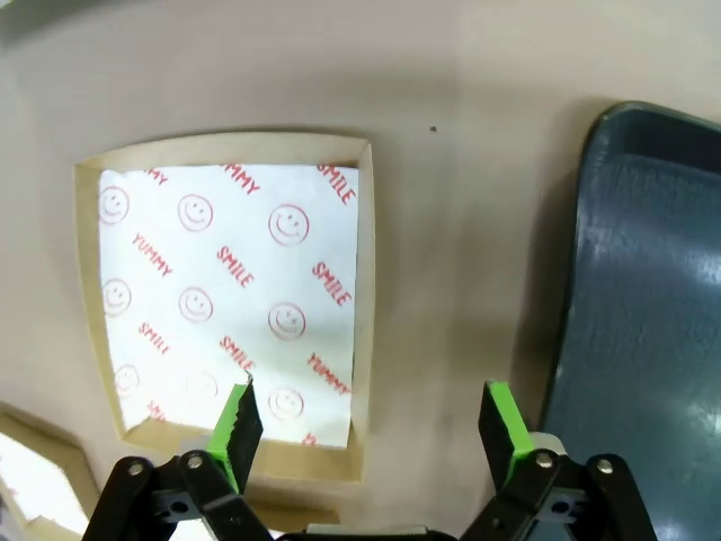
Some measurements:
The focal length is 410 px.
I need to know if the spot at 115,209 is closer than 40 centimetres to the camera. yes
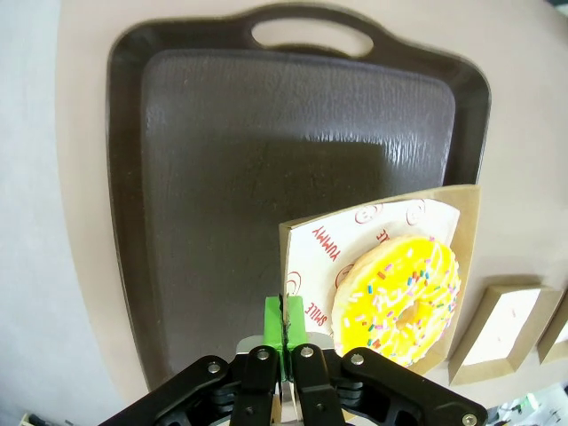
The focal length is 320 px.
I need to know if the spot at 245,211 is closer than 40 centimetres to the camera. yes
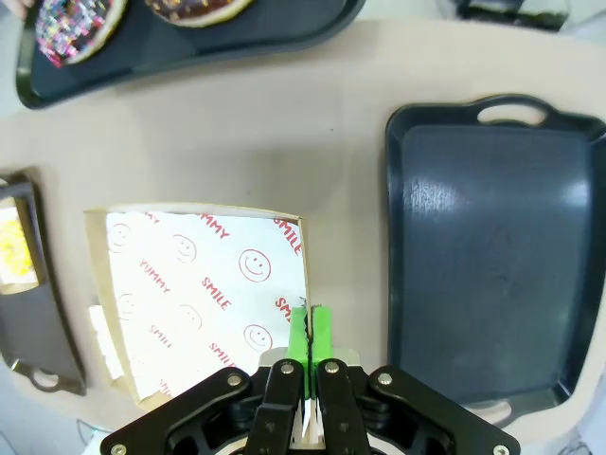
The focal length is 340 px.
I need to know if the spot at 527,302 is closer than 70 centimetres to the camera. yes
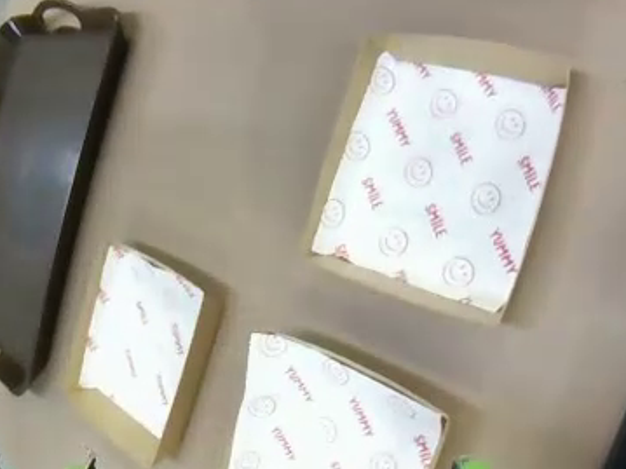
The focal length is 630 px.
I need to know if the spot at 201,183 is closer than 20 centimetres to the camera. no
